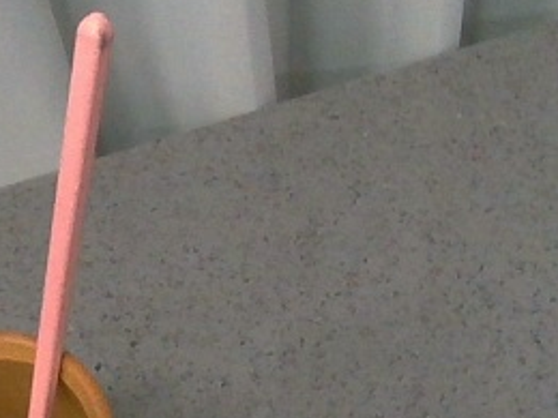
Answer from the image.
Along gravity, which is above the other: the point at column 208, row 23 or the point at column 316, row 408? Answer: the point at column 208, row 23
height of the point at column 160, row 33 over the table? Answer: approximately 50 mm
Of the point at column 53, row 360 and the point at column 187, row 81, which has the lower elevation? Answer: the point at column 187, row 81
